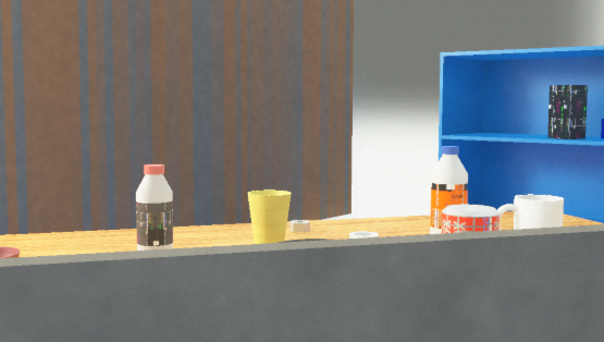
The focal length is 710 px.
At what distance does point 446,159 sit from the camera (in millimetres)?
1228

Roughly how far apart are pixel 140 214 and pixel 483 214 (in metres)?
0.590

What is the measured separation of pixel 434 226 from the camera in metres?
1.237

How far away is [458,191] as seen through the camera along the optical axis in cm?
121.7

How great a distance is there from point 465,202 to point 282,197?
32.4cm

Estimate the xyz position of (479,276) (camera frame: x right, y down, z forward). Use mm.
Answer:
(107, 63, 429)

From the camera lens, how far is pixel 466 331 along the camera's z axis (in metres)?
0.430

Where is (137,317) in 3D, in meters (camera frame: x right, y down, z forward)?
(-0.085, 0.076, 0.371)

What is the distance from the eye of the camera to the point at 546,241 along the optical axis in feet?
1.447

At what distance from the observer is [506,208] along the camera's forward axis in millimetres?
1100

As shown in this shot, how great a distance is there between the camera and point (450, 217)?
0.657 m

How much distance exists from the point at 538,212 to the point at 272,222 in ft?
1.357

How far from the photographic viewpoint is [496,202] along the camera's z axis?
2.168 metres
